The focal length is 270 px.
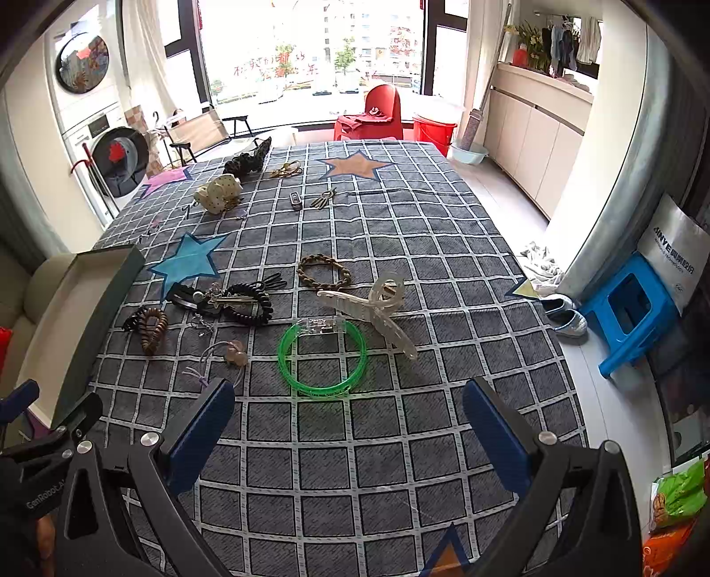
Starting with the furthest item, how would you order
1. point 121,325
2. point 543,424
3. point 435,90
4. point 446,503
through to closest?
point 435,90 → point 121,325 → point 543,424 → point 446,503

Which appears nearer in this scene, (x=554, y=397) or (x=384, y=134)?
(x=554, y=397)

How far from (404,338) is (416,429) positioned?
0.08 metres

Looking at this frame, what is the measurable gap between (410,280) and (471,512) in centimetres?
23.7

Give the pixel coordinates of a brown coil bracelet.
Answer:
(152, 330)

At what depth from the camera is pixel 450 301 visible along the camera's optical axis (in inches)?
10.76

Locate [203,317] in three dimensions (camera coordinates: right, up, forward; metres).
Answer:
(-0.157, -0.015, 0.268)

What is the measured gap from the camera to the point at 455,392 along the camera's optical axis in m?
0.21

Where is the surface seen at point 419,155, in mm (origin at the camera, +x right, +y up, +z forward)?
(154, 317, 510)

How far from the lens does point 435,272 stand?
0.30 metres

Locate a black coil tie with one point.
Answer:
(249,301)

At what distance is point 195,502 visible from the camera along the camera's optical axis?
154 mm

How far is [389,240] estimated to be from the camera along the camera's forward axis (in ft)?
1.09

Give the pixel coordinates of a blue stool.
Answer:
[628,310]

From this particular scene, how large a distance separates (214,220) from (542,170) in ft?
5.54

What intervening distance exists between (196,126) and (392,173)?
1677 millimetres

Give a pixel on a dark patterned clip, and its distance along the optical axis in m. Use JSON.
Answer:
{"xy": [247, 161], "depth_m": 0.443}

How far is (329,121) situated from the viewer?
5.928 feet

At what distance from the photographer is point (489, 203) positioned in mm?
1388

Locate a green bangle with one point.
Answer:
[322, 357]

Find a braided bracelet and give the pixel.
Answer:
[323, 271]

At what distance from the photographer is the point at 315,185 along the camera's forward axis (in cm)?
42.7

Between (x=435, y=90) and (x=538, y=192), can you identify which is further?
(x=435, y=90)
